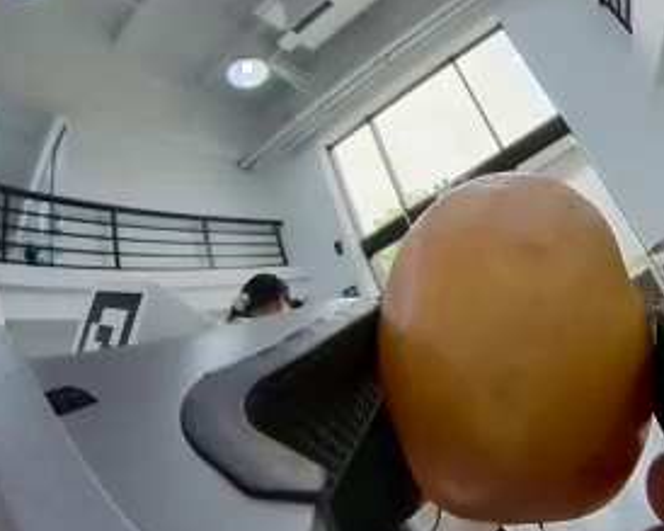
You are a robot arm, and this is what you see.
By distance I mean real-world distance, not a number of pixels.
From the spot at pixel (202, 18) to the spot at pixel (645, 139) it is 19 ft.
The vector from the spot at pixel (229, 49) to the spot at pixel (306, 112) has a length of 5 ft.
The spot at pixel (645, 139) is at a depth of 9 ft.
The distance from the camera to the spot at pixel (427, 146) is 15 ft.
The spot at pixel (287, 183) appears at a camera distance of 20 ft.
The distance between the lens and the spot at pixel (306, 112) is 17 ft.
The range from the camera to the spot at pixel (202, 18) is 14 ft.
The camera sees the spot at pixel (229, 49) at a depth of 16 ft.
